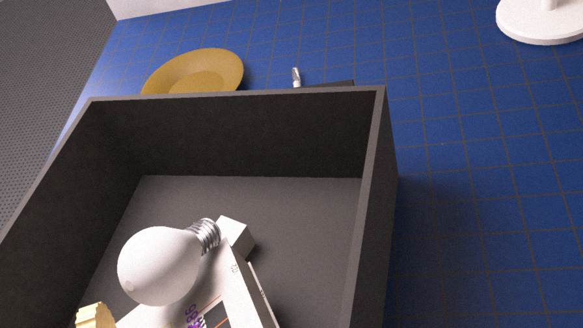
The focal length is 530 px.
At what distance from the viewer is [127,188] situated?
0.59 meters

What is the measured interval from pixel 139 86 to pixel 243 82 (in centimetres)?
15.9

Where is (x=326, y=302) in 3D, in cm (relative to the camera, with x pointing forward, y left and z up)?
(45.7, -3.0, -11.9)

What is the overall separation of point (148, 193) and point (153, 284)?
9.87 inches

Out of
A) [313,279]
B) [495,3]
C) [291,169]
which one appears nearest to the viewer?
[313,279]

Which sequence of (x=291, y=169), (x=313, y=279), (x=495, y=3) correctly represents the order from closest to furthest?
(x=313, y=279) < (x=291, y=169) < (x=495, y=3)

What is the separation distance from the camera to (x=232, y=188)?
572 millimetres

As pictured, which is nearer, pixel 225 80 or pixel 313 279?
pixel 313 279

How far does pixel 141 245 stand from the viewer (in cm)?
36.8

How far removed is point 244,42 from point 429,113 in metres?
0.30

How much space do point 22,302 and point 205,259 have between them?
0.17m

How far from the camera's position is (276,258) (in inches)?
19.67

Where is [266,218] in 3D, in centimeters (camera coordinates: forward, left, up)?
(53.4, 2.5, -5.4)

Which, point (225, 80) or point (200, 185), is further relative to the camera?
point (225, 80)

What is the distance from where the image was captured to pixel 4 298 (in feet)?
1.43

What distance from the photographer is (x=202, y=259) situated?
1.418 feet

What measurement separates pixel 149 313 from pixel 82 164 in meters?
0.18

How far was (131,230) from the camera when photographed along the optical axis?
56.6 cm

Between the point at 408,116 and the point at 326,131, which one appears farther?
the point at 408,116

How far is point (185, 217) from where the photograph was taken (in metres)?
0.56

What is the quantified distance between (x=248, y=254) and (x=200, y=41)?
39.4 cm

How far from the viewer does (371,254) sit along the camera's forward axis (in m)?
0.39

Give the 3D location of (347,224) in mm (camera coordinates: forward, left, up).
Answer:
(505, -53, -58)
